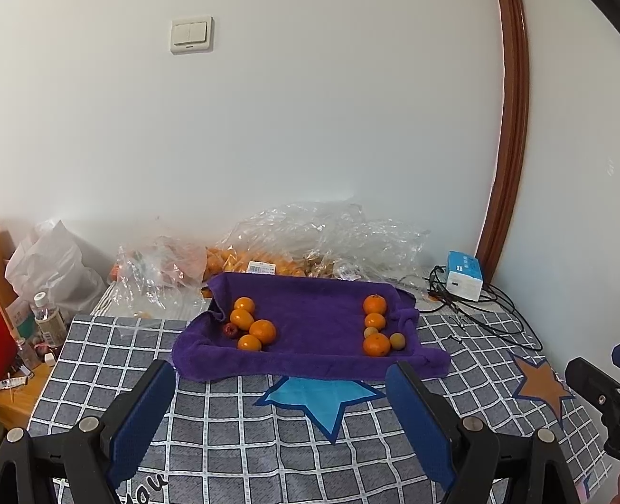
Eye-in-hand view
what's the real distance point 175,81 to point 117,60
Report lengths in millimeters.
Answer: I'd say 164mm.
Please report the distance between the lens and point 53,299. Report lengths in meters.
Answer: Roughly 0.439m.
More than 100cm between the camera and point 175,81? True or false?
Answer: false
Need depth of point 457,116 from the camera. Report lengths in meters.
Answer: 0.610m from the camera.
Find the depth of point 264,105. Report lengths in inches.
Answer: About 21.6in from the camera.
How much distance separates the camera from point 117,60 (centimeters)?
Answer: I'd estimate 43.1cm.
